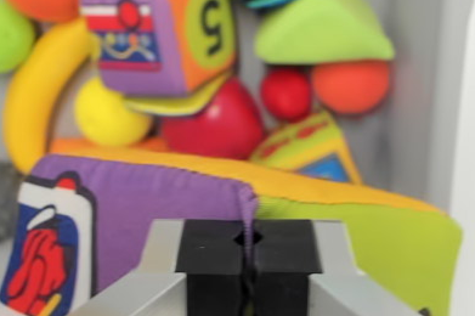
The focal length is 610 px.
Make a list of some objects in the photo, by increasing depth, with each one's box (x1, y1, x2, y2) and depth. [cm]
colorful soft cube: [251, 111, 362, 185]; 46.9 cm
orange ball: [311, 61, 390, 114]; 47.6 cm
yellow ball: [74, 77, 152, 147]; 48.6 cm
yellow toy banana: [2, 18, 92, 174]; 50.5 cm

